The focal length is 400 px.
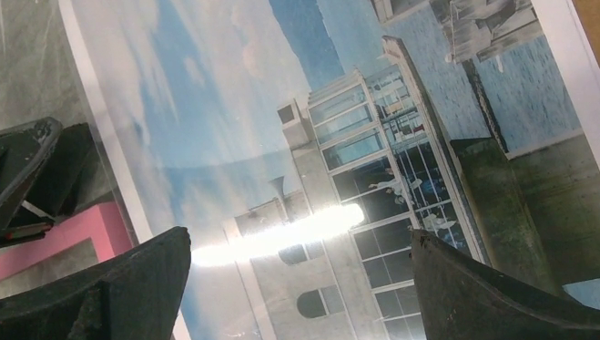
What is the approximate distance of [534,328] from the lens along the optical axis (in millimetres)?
62

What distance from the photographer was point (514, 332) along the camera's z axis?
69mm

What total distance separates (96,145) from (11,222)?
0.08 meters

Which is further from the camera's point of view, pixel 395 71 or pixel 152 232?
pixel 152 232

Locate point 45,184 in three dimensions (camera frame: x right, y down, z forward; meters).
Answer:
(-0.194, 0.011, 0.307)

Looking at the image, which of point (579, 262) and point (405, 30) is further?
point (405, 30)

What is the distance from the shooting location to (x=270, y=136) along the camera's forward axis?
24.7 cm

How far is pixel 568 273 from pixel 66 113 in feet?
1.22

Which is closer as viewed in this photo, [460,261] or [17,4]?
[460,261]

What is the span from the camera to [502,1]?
186 millimetres

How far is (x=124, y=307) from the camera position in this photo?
0.10m

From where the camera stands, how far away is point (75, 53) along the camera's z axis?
32.8 centimetres

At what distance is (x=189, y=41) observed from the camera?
27.1cm

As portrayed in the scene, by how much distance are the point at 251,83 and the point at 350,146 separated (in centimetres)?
7.6

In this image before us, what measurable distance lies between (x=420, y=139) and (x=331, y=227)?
7.1cm

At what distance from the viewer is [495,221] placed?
0.19 meters

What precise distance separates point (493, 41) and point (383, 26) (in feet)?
0.18

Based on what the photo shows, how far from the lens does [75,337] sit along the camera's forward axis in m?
0.08

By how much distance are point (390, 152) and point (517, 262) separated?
0.276 feet

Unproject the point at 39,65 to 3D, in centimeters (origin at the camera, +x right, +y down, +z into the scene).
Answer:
(-22.5, -9.0, 35.0)

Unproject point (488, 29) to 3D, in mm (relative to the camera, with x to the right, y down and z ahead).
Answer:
(91, -68, 190)

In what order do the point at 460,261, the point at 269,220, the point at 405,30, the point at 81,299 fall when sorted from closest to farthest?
1. the point at 81,299
2. the point at 460,261
3. the point at 405,30
4. the point at 269,220

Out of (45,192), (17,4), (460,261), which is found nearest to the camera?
(460,261)
